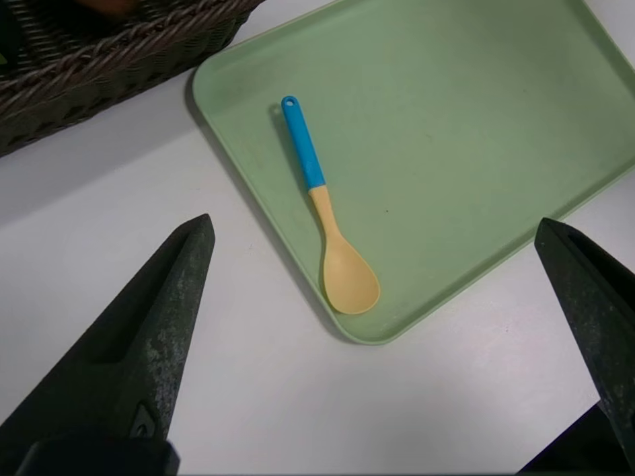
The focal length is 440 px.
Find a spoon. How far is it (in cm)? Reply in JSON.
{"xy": [350, 281], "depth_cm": 33.4}
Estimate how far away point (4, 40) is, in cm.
29.1
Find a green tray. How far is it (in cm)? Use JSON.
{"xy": [482, 108], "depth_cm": 39.4}
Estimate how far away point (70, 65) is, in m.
0.244
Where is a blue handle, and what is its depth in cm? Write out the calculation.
Location: (300, 135)
Opposite edges: (287, 96), (316, 186)
Size in the image = √((316 - 287)² + (186 - 96)²) = 95 px
Physical size ≈ 7.8 cm
Depth = focal length · physical size / size in the image = 440 · 7.8 / 95 = 36.1 cm
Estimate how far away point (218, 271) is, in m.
0.328
